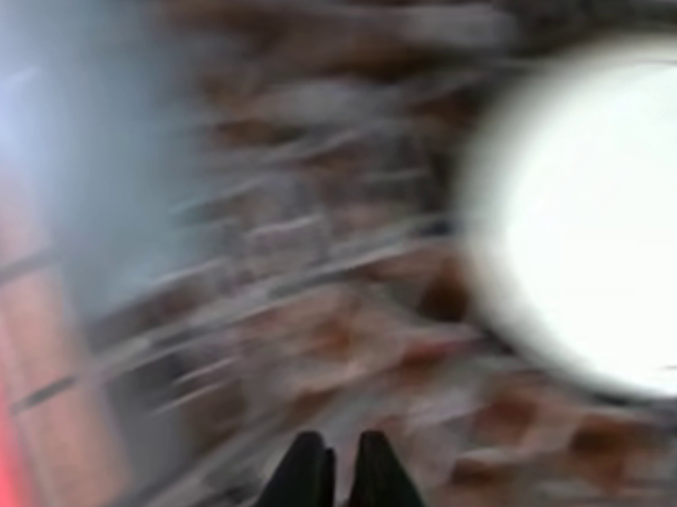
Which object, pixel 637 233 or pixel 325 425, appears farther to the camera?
pixel 325 425

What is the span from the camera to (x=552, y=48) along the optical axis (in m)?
0.270

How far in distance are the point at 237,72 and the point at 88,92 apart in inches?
2.92

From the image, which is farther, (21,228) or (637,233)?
(21,228)

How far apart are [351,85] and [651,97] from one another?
0.378ft

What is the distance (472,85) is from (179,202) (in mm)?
138

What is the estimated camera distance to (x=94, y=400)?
0.342m

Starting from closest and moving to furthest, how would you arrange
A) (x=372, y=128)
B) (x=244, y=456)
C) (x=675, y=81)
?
1. (x=675, y=81)
2. (x=372, y=128)
3. (x=244, y=456)

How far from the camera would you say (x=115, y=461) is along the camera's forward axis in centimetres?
32.8

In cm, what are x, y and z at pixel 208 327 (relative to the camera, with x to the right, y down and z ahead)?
(-5.8, 3.2, 32.9)

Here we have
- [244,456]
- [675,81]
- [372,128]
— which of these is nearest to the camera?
[675,81]

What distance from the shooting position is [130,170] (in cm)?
32.9

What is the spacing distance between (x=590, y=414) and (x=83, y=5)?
0.918 feet

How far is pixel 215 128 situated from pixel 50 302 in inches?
4.67

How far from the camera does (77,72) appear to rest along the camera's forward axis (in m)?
0.328

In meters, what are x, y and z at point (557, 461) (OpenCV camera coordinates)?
(0.087, 0.082, 0.294)

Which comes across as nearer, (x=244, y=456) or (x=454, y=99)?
(x=454, y=99)

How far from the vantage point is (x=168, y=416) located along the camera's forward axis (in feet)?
1.120

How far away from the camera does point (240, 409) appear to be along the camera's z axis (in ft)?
1.086

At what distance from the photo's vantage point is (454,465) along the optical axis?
30.9 centimetres

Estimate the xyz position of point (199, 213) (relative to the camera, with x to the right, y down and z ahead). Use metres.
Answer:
(-0.062, -0.018, 0.323)

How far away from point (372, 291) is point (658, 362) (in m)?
0.113

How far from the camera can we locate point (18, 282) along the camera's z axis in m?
0.351
